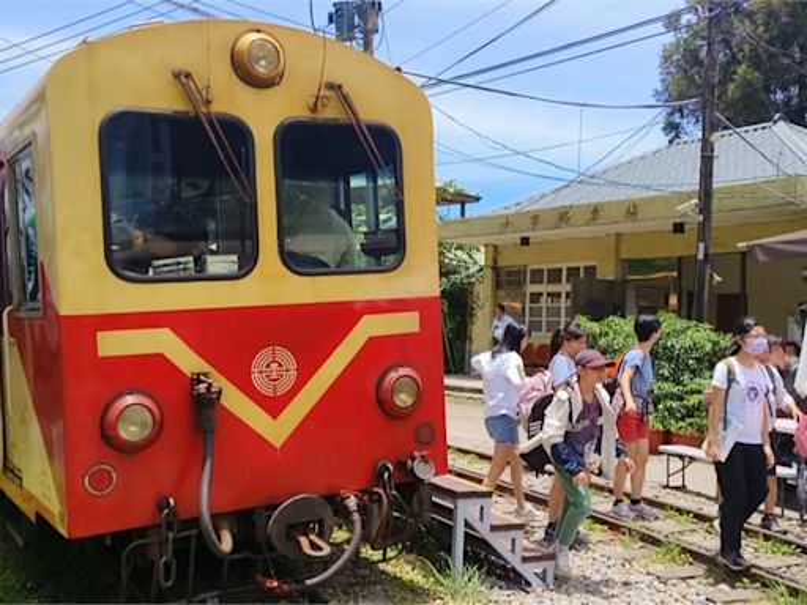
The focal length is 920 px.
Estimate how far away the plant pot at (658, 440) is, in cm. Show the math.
Endpoints: (657, 429), (654, 454)
Real size ≈ 31.3 cm
Apparent size = √((657 − 654)² + (454 − 429)²) = 25 px
Depth = focal length × real size / apparent size = 920 × 31.3 / 25 = 1151.8 cm
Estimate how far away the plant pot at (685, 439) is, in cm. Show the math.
Endpoints: (668, 437), (702, 441)
Real size ≈ 40.7 cm
Apparent size = √((702 − 668)² + (441 − 437)²) = 34 px
Depth = focal length × real size / apparent size = 920 × 40.7 / 34 = 1101.3 cm
